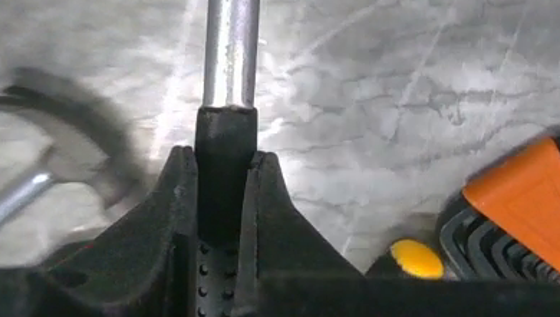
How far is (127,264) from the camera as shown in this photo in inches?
3.17

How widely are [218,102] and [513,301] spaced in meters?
0.11

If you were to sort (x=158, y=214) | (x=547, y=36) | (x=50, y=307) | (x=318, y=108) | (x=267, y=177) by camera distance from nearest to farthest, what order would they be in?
(x=50, y=307)
(x=158, y=214)
(x=267, y=177)
(x=547, y=36)
(x=318, y=108)

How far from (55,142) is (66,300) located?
0.19 metres

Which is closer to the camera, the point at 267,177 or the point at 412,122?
the point at 267,177

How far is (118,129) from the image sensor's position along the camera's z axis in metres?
0.22

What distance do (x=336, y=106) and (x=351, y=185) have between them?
1.17 inches

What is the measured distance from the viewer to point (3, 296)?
3.3cm

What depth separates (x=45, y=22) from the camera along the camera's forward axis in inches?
8.25

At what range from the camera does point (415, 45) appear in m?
0.19

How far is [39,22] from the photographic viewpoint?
21.0cm

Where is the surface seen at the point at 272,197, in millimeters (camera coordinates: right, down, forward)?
(-2, 6, 110)

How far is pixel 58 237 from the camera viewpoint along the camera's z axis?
0.822 ft

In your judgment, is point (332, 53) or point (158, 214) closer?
point (158, 214)

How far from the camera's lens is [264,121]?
0.699 feet

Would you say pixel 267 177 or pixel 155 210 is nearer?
pixel 155 210

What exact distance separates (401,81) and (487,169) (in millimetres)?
42

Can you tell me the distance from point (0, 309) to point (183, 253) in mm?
56

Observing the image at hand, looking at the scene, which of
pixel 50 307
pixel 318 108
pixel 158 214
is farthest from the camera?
pixel 318 108

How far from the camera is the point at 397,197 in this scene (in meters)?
0.22

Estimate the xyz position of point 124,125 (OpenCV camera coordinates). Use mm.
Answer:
(-57, -12, 223)

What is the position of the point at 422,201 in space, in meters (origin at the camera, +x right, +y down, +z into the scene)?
(0.048, 0.014, 0.218)

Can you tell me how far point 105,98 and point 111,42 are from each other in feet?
0.07
